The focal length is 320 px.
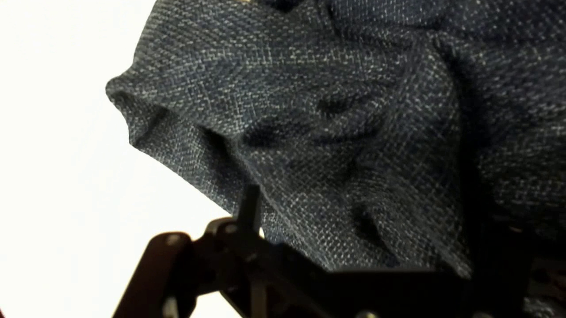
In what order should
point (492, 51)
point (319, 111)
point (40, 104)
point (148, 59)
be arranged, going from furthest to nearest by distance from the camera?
point (40, 104)
point (148, 59)
point (319, 111)
point (492, 51)

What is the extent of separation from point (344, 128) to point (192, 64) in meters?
0.101

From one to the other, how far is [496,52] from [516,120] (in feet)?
0.096

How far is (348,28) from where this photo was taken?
0.168m

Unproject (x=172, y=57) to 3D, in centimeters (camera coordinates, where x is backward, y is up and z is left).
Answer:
(-20.2, 6.4, 7.0)

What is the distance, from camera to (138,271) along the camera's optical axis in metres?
0.093

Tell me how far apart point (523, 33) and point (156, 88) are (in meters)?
0.194

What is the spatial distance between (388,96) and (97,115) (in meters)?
0.287

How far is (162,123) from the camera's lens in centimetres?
24.5

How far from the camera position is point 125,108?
232 mm

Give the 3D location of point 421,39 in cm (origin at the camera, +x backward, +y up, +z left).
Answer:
(-14.0, 5.2, -5.9)

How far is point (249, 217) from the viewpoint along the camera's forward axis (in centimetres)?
12.7

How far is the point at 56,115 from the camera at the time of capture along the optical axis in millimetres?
344

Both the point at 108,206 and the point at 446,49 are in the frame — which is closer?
the point at 446,49

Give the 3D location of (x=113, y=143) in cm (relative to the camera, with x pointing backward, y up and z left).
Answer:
(-32.5, 1.7, 17.2)

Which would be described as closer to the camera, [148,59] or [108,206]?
[148,59]

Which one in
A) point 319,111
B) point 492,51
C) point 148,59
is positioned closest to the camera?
point 492,51

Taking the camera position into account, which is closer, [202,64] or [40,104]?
[202,64]

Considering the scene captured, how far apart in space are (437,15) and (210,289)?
144 mm

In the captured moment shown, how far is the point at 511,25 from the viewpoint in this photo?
12.5cm

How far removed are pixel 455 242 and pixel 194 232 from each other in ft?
0.842

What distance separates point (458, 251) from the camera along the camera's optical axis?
0.449ft

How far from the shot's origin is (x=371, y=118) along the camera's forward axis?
0.533 feet
